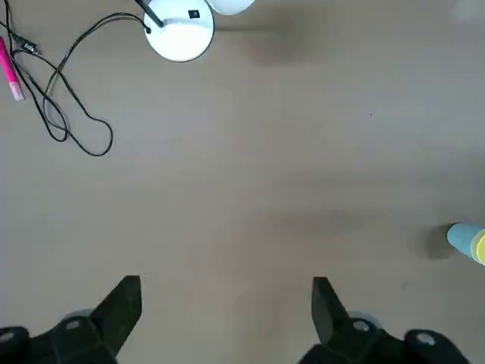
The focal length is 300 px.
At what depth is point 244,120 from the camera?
0.626 meters

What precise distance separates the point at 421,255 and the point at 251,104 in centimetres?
51.6

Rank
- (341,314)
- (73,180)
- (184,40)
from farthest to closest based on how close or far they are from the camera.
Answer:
(73,180), (184,40), (341,314)

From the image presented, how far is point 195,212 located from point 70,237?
28.6 centimetres

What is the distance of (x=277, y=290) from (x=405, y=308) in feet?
1.003

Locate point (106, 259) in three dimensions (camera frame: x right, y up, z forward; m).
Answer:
(-0.311, -0.166, 0.662)

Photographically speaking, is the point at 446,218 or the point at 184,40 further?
the point at 446,218

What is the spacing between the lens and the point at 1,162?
0.632m

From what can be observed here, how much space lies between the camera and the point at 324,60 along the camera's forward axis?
612 mm

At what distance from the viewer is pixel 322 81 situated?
2.027ft

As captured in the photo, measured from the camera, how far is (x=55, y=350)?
86 millimetres

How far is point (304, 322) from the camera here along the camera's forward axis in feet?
2.247

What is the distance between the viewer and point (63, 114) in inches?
24.44

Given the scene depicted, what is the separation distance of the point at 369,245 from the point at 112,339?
650 mm

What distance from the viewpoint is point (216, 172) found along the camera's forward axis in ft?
2.099

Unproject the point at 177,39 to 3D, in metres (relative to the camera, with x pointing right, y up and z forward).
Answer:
(-0.134, 0.299, 0.593)

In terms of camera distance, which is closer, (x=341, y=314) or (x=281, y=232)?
(x=341, y=314)
